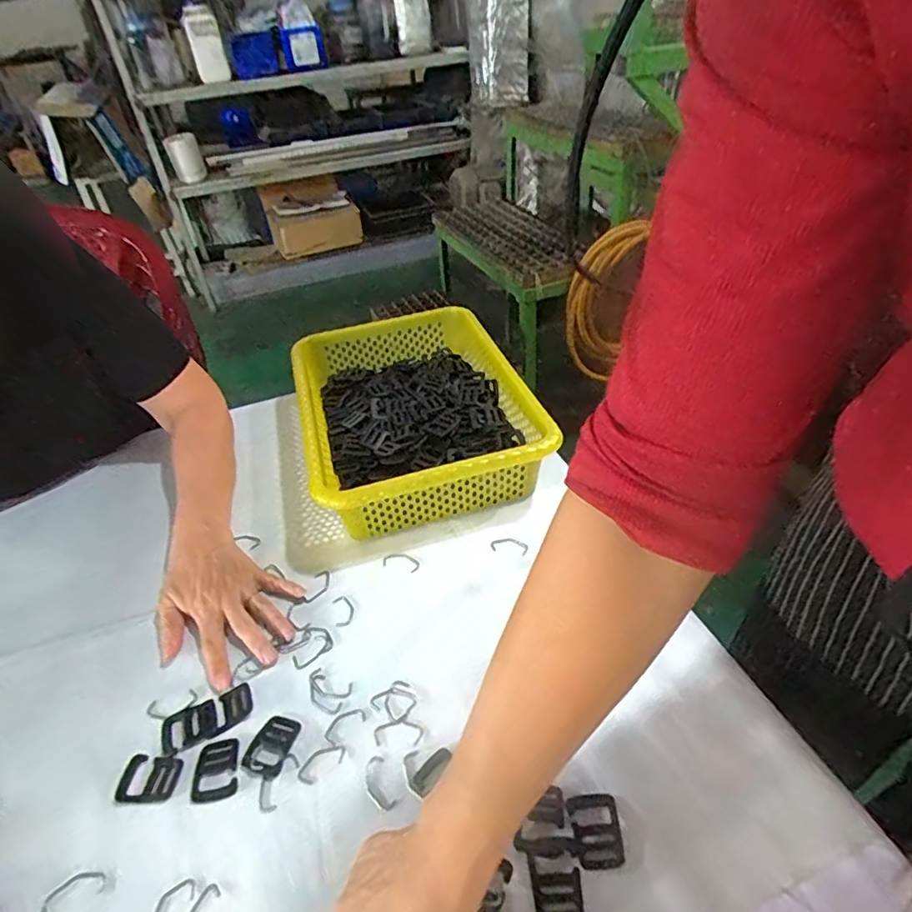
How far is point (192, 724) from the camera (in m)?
0.45
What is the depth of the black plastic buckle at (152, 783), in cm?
42.2
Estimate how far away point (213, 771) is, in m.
0.42
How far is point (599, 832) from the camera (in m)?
0.37
